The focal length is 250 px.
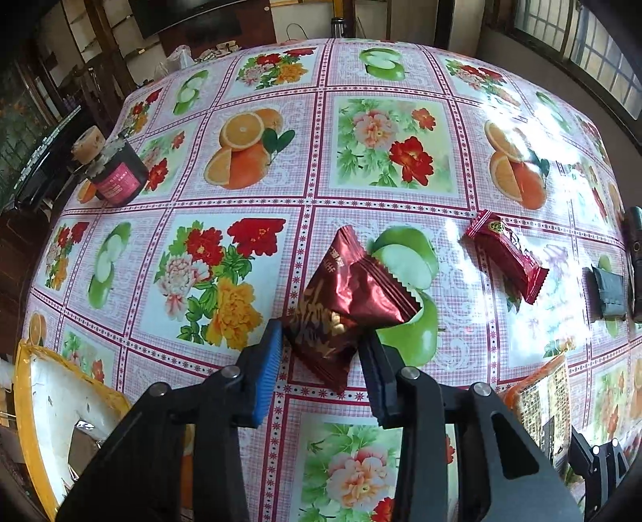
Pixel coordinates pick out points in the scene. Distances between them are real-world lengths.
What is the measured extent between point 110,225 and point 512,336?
1.148ft

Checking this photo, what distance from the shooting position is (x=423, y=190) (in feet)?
0.523

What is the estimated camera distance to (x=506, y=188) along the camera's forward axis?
147 mm

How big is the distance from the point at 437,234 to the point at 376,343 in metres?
0.092

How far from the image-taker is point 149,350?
129 mm

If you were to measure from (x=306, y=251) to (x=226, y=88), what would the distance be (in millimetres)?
227

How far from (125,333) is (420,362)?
19.6cm

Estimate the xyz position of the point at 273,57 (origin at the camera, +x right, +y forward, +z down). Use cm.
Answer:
(-5.4, 21.3, -24.7)

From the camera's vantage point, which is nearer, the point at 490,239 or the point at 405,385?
the point at 405,385

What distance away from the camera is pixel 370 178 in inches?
6.54

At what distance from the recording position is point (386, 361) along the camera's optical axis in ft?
0.272

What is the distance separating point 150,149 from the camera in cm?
22.0

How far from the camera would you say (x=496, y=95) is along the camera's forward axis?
165 mm

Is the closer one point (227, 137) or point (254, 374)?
point (254, 374)

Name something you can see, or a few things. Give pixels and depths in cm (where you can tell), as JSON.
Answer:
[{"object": "dark jar", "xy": [116, 173], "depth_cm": 16.1}, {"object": "yellow-rimmed tray", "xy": [24, 386]}, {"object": "cracker pack", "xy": [542, 398]}, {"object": "small red snack bar", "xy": [508, 257], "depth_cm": 12.4}, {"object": "dark red foil snack pouch", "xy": [341, 305], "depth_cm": 9.3}]

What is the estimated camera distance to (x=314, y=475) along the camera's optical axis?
0.308 ft

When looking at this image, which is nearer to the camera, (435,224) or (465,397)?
(465,397)

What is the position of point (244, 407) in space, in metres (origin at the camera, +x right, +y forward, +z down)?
(-0.023, 0.064, 0.043)
